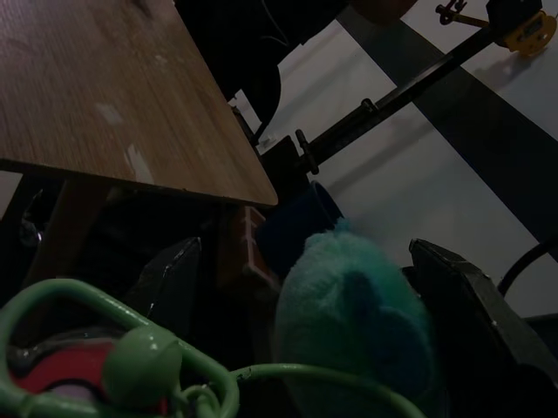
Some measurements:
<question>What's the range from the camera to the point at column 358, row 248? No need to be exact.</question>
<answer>4 inches.</answer>
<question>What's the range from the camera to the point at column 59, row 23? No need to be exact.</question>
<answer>11 inches.</answer>
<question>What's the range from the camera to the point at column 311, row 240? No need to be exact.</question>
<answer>4 inches.</answer>
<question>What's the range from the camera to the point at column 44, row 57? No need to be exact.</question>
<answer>10 inches.</answer>
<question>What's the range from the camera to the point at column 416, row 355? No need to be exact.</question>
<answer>3 inches.</answer>
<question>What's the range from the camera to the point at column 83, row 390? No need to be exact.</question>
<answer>2 inches.</answer>
